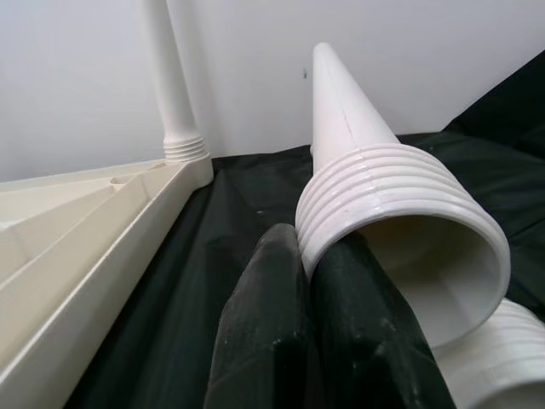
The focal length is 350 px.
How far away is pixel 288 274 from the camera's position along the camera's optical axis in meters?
0.065

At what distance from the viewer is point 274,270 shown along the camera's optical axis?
0.067m

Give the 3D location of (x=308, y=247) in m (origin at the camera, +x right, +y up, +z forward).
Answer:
(0.008, -0.010, 0.076)

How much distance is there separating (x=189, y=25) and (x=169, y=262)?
0.443 meters

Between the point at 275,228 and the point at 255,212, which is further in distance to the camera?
the point at 255,212

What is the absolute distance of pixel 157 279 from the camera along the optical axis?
27.1cm

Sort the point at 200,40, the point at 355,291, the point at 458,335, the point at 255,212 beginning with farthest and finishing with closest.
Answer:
the point at 200,40, the point at 255,212, the point at 458,335, the point at 355,291

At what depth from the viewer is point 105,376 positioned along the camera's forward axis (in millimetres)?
188

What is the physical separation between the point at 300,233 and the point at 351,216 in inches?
0.64

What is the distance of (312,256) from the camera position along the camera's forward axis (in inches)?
2.85

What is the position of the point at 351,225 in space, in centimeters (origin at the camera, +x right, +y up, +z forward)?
(1.6, -0.5, 7.0)

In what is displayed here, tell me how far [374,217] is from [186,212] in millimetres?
369

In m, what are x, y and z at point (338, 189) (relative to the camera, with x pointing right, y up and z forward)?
(0.016, 0.002, 0.080)

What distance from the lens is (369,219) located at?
0.069 meters

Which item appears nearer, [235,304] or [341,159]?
[235,304]

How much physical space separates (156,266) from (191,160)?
23.2 cm

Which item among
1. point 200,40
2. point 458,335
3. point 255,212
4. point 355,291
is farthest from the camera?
point 200,40

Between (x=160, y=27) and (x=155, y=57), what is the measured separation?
0.135ft

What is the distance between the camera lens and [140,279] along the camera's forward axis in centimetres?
27.4

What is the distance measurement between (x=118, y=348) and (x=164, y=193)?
0.612 feet

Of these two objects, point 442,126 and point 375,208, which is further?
point 442,126

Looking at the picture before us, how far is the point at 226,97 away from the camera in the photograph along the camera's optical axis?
621 millimetres

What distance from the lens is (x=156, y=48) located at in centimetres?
45.8
